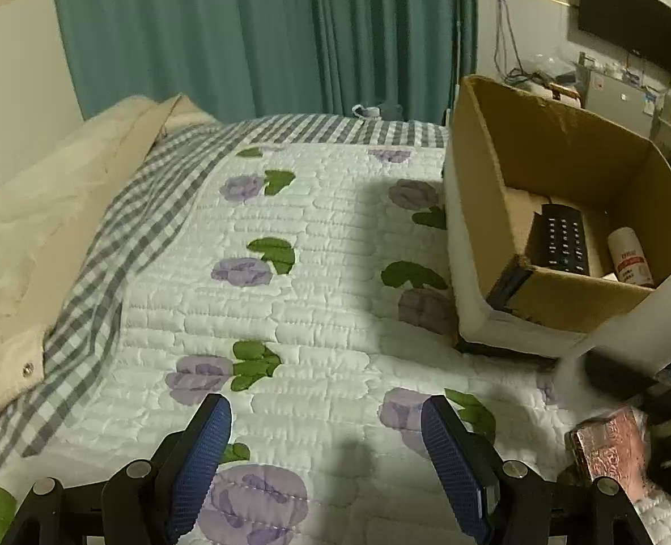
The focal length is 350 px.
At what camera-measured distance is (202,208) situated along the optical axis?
0.32 metres

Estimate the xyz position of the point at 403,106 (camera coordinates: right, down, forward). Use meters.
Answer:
(0.414, -1.024, 1.937)

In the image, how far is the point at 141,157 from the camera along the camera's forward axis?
0.44 metres

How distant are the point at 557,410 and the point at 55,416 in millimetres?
321

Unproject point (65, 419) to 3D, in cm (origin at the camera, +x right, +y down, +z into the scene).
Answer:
(-16.7, 8.6, 15.2)

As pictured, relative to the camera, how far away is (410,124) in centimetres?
44.7

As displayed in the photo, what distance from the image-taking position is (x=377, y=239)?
0.28 meters

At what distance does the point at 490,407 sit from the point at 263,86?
62.79 inches

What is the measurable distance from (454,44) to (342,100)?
0.79m

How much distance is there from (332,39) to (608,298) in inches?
84.68

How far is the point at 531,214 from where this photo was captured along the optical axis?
11.52 inches

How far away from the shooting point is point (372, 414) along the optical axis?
16.0cm

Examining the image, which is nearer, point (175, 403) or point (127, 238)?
point (175, 403)

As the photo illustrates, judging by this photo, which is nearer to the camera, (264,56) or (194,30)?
(194,30)

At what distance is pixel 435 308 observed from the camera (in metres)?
0.24

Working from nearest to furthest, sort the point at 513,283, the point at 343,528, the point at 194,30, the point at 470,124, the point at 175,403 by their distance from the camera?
the point at 343,528 → the point at 513,283 → the point at 175,403 → the point at 470,124 → the point at 194,30

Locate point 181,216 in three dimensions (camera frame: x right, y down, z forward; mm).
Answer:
(-147, -57, 311)

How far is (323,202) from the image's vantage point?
1.007 feet

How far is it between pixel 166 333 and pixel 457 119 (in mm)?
263

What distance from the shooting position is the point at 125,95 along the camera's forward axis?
798 mm

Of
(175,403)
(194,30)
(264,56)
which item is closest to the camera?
(175,403)

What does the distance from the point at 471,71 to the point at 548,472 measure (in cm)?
206.4
